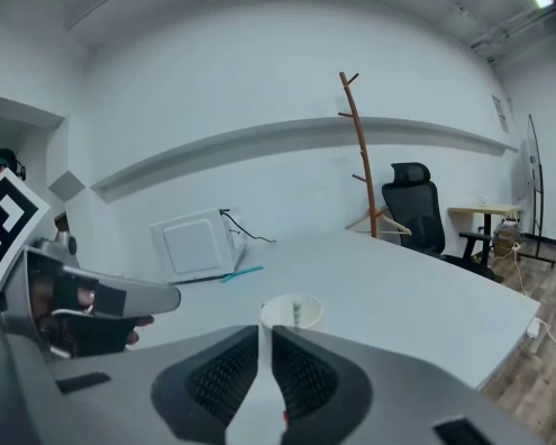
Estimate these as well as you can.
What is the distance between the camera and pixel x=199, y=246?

55.3 cm

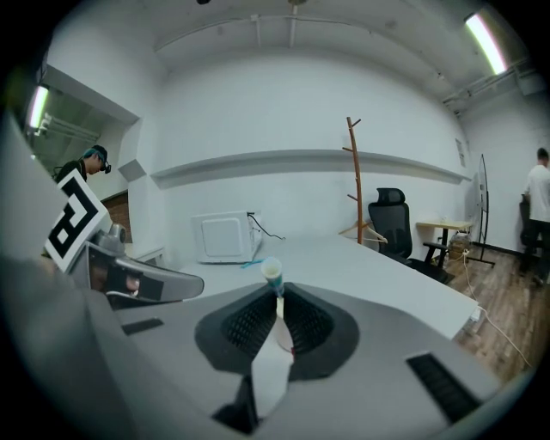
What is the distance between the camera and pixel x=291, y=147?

99.0 cm

